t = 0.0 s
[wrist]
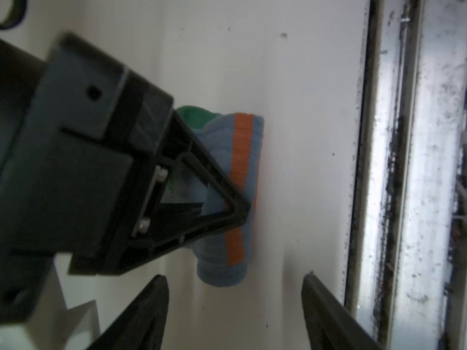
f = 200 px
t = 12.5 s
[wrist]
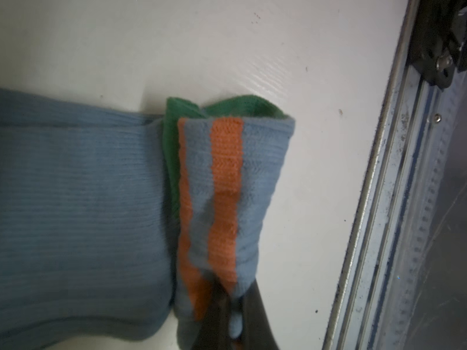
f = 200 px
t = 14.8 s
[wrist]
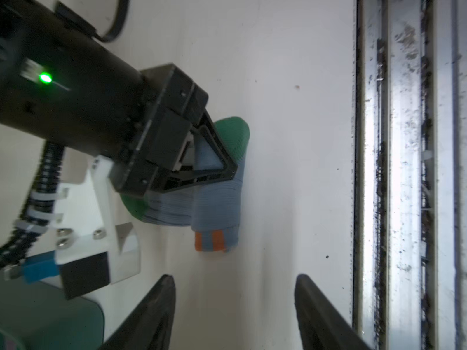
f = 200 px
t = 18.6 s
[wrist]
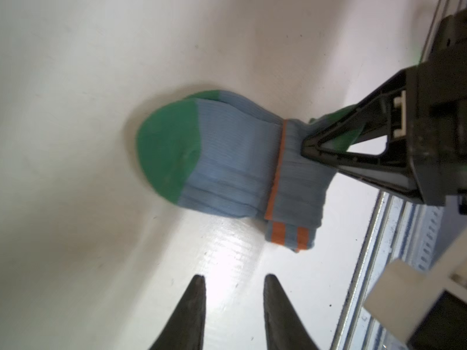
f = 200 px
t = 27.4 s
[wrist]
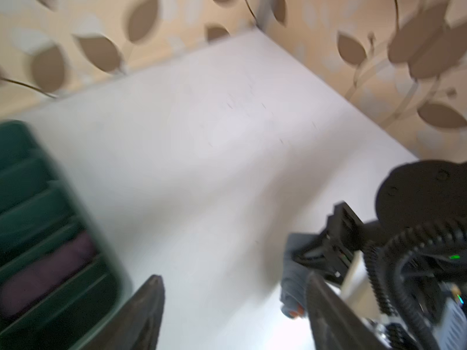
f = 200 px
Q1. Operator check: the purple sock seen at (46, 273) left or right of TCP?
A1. left

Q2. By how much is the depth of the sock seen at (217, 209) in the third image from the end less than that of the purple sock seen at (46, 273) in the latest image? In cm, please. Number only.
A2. 6.3

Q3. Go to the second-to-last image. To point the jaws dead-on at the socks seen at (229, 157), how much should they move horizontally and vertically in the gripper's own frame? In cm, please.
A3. left 0.3; up 2.8

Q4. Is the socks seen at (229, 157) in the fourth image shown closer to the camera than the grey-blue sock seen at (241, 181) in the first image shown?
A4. no

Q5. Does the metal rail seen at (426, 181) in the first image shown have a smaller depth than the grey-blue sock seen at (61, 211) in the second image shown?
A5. no

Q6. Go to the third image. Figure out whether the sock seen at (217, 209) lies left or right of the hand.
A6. left

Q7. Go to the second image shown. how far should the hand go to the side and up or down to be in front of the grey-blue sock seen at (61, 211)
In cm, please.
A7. left 6.7; up 4.2

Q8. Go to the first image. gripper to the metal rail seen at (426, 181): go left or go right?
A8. right

